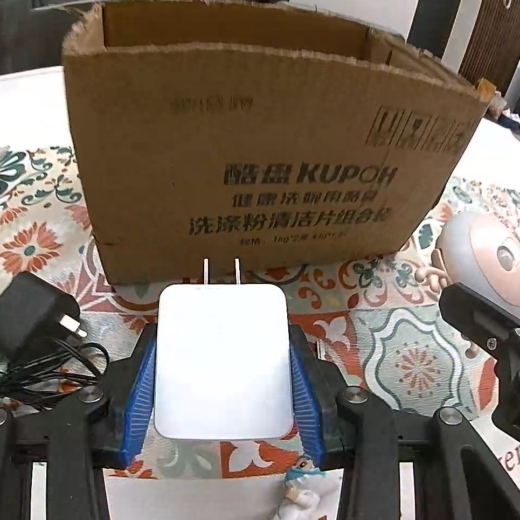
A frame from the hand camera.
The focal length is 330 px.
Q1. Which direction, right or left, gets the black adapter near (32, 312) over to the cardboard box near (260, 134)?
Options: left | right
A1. right

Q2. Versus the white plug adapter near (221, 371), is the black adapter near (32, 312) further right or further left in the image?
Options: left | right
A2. left

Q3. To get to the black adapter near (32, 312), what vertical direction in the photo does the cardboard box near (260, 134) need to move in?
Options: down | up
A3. down

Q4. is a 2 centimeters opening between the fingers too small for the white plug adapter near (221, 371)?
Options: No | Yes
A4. Yes

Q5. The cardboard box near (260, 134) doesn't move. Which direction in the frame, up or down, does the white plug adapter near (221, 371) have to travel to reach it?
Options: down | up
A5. up

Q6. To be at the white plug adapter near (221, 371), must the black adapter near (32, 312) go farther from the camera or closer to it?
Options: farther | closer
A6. closer

